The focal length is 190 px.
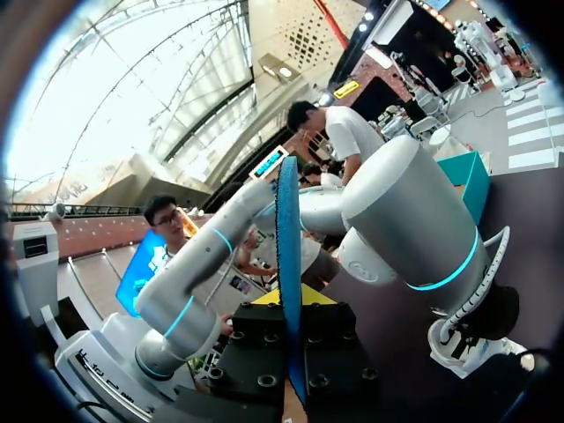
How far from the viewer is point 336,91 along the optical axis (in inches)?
203.41

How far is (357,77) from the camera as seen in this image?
4.68 meters

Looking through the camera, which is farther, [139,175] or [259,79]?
[259,79]

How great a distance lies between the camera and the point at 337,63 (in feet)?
15.07

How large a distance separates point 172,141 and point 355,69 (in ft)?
21.32

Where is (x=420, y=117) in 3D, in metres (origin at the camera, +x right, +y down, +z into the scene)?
(2.768, -2.184, 2.954)

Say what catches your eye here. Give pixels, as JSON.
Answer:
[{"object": "insole", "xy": [287, 230]}]

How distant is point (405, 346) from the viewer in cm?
32.2

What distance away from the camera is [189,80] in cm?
351.7

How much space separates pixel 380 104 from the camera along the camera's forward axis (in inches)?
185.60

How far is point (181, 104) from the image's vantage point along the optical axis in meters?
3.94

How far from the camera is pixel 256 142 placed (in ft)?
23.96

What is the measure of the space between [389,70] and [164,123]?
23.302 ft

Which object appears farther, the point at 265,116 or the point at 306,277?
the point at 265,116

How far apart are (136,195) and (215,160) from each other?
3.64 m

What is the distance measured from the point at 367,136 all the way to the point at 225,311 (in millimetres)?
1321

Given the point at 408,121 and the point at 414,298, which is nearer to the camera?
the point at 414,298

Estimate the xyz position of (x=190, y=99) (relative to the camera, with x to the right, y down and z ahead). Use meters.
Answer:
(-3.106, -3.511, 4.064)
